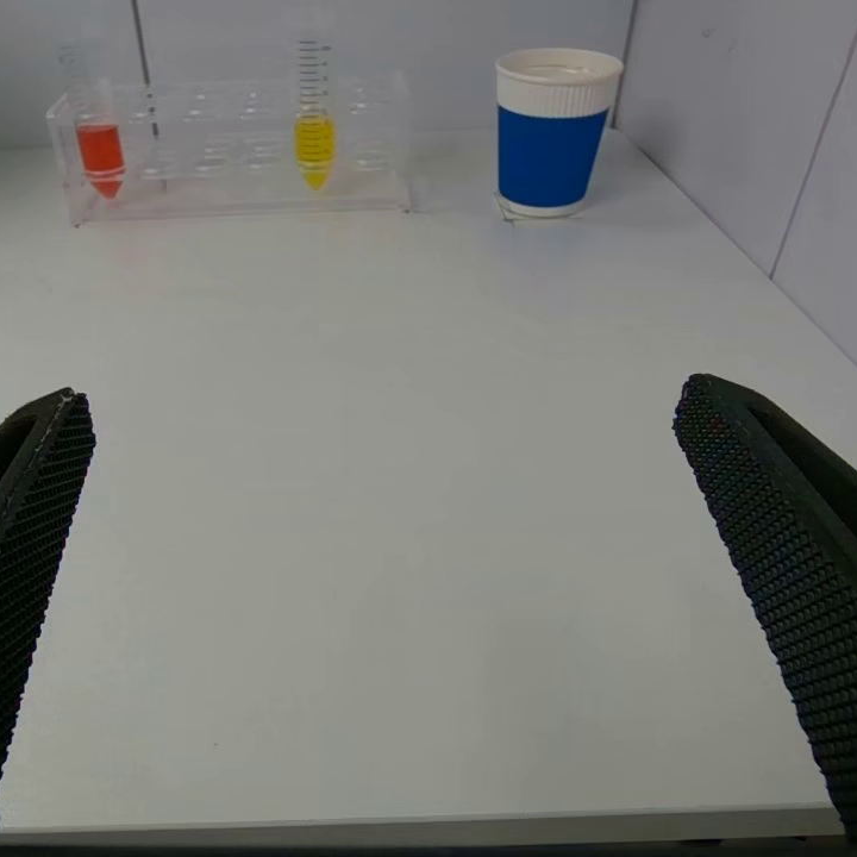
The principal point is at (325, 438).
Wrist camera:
<question>With axes x right, y down, z forward, give the vector in millimetres that goes from the camera to the blue cup.</question>
<answer>138, -210, 454</answer>
<question>Using a camera-centered coordinate system with x right, y down, z forward, where is the red-filled test tube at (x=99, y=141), in millimetres?</question>
<answer>-151, -199, 516</answer>
